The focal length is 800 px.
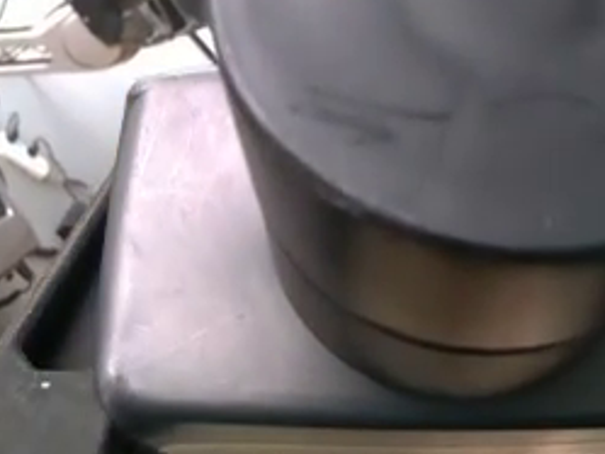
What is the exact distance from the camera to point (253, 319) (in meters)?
0.077

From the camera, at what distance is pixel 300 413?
7.4 cm

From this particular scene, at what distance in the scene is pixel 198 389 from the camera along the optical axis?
76 mm

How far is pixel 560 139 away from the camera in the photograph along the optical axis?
0.164ft
